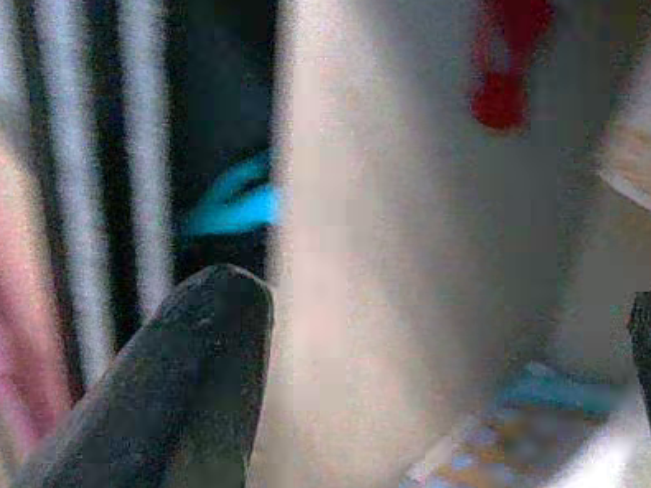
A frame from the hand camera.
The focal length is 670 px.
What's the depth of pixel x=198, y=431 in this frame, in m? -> 0.067 m.
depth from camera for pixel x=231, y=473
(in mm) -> 81 mm.
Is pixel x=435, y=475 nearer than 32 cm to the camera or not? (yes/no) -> No.
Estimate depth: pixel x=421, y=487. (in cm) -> 73.2 cm.
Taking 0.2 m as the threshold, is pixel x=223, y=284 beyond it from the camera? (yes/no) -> No.
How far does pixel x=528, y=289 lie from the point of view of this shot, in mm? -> 804 mm.
